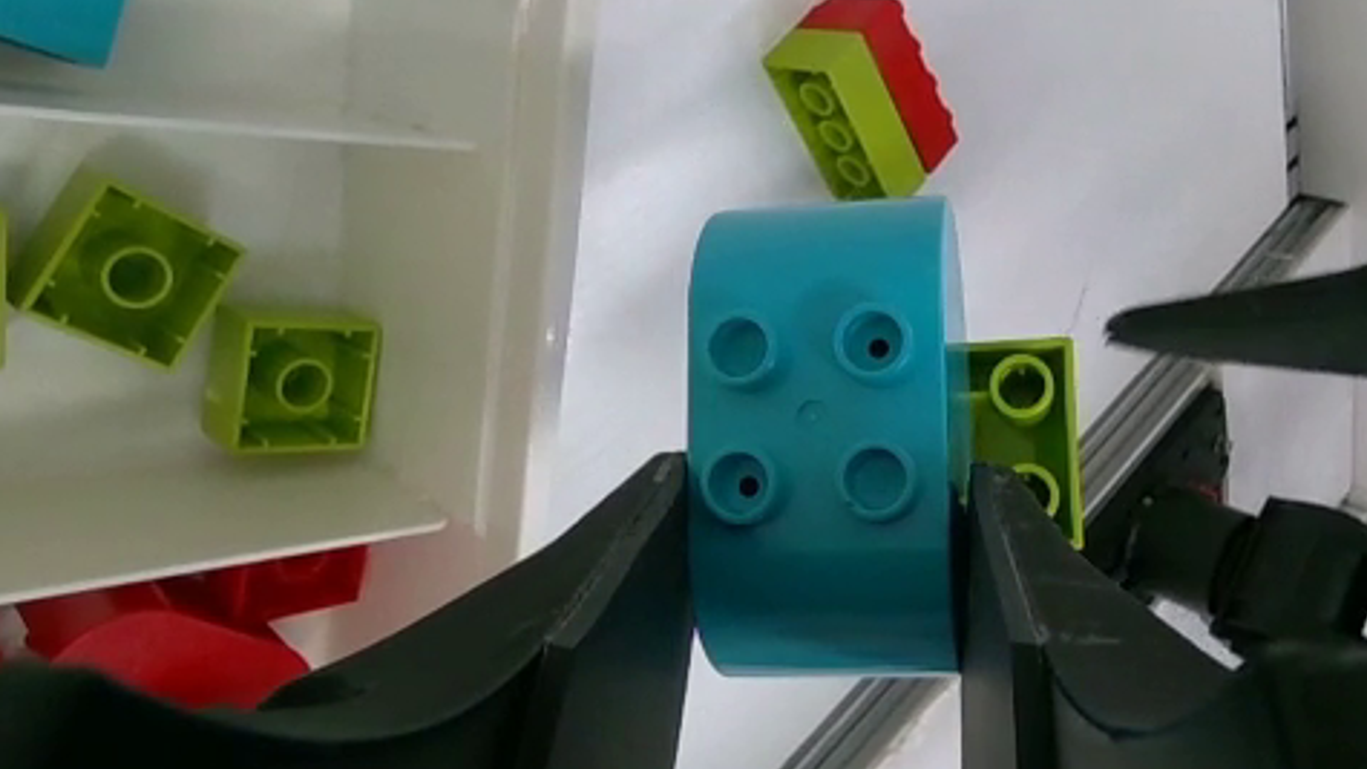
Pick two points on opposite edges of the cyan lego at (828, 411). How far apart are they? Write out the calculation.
Actual size ~ 5.8 cm
Edge pixels: (828, 205), (828, 669)
Size in the image = 669 - 205 = 464 px
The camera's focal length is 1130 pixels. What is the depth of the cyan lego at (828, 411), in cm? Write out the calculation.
Distance from the camera = focal length * actual size / size in the image = 1130 * 5.8 / 464 = 14.1 cm
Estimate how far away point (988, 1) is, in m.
0.454
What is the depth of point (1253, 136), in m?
0.661
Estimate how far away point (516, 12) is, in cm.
23.1
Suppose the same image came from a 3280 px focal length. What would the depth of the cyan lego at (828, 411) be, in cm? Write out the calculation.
Distance from the camera = focal length * actual size / size in the image = 3280 * 5.8 / 464 = 41.0 cm
